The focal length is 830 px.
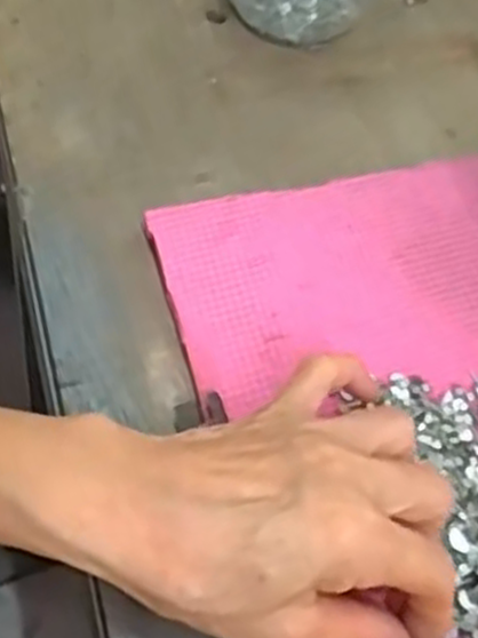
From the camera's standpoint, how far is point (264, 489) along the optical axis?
295mm

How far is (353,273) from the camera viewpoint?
414 millimetres

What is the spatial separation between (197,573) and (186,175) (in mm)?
212

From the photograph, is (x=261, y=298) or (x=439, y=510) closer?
(x=439, y=510)

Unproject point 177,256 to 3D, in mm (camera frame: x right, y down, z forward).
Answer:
(-29, -30, 397)

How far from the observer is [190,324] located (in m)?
0.385

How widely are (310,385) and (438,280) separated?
114 millimetres

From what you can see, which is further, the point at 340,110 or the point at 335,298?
the point at 340,110

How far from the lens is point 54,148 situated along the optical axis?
42.5cm

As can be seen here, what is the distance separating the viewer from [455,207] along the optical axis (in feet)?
1.440

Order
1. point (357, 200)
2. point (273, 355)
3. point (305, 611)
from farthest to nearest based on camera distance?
point (357, 200), point (273, 355), point (305, 611)

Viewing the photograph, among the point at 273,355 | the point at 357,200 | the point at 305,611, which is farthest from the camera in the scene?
the point at 357,200

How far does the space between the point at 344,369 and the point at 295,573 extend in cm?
8.8

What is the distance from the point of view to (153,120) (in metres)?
0.444

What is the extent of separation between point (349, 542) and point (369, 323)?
0.136 meters

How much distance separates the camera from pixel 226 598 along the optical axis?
288mm

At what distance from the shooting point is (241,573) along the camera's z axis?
0.287 meters

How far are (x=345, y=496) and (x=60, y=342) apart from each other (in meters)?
0.152

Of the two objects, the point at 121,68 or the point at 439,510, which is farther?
the point at 121,68

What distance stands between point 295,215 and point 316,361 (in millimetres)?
102

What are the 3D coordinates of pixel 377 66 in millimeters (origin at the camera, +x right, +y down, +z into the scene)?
(82, -147, 487)

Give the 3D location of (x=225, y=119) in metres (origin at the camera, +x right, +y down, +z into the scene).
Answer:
(-0.006, -0.110, 0.457)

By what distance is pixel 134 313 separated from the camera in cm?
39.6
